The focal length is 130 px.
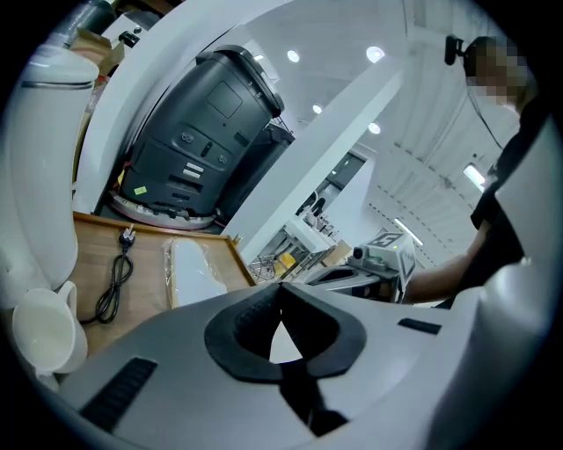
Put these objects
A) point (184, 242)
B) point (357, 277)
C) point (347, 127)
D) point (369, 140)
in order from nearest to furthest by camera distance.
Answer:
point (357, 277)
point (184, 242)
point (347, 127)
point (369, 140)

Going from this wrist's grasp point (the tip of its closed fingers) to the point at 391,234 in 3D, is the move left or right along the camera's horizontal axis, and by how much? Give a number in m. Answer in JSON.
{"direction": "right", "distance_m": 0.187}

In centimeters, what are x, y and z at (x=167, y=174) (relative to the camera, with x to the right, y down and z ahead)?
(-56.0, -23.2, 52.0)

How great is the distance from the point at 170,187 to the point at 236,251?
1.772 feet

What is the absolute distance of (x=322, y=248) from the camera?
114.0 cm

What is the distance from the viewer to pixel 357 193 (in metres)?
5.14

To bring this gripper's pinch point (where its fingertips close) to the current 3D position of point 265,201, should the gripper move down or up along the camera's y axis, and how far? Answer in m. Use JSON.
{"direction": "up", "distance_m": 0.169}

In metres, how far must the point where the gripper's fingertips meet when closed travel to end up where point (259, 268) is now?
1.33

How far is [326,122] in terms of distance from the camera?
0.68m

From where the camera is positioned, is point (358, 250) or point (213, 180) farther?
point (213, 180)

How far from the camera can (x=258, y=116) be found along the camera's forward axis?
0.64 m

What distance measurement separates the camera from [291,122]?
5.41 meters

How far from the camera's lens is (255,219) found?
2.593ft

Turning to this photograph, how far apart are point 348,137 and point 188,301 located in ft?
3.31

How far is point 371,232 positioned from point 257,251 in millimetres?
5475

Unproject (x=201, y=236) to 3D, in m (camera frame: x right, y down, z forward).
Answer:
(-0.229, 0.047, 0.352)

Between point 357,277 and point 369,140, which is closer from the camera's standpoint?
point 357,277

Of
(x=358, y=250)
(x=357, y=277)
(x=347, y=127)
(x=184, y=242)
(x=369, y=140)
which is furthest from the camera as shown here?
(x=369, y=140)

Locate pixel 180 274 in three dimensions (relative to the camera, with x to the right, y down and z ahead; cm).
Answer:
(-19.1, 10.4, 20.9)

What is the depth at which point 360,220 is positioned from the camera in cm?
500.2

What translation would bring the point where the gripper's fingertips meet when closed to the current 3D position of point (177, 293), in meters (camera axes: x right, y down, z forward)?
(-0.185, 0.071, 0.066)

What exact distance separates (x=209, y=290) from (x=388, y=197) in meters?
4.74

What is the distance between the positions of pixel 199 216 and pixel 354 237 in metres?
5.57

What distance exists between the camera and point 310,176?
0.72m

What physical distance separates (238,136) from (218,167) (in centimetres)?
21.3

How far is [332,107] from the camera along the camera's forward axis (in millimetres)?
674

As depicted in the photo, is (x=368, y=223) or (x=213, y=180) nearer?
(x=213, y=180)
